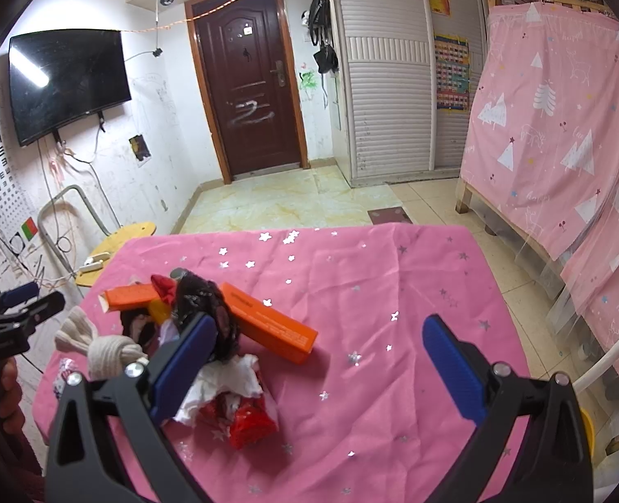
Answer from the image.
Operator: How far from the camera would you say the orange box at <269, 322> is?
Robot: 0.190 m
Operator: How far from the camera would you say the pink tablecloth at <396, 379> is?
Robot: 0.171 m
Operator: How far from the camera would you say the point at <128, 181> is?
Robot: 1.265 m
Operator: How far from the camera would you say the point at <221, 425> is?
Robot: 0.144 m
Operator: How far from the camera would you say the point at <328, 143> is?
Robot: 2.377 m
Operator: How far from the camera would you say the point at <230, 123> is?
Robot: 2.166 m
